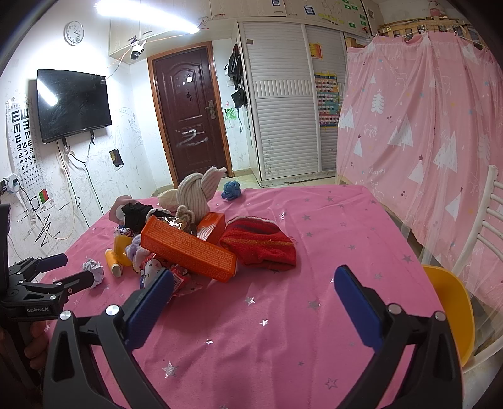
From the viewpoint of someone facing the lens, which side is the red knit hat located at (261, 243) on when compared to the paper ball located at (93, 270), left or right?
Left
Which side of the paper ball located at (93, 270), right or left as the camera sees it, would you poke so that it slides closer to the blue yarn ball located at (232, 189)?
Left
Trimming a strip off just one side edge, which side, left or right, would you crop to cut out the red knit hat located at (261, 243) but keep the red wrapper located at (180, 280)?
Right
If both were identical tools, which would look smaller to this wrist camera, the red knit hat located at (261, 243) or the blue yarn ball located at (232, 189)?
The blue yarn ball
